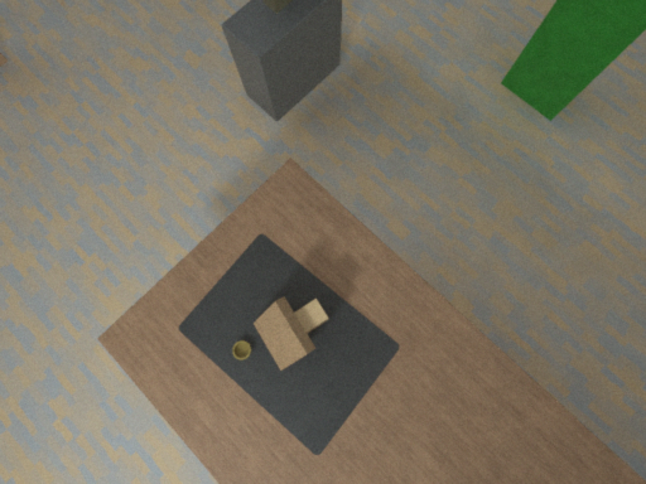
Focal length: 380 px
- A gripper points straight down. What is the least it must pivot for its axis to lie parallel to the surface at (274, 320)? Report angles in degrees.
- 35 deg
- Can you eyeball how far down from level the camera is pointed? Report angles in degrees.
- 77 deg
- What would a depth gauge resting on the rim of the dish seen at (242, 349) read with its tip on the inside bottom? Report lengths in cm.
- 1.7 centimeters
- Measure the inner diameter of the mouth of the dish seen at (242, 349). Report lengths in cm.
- 4.4 centimeters
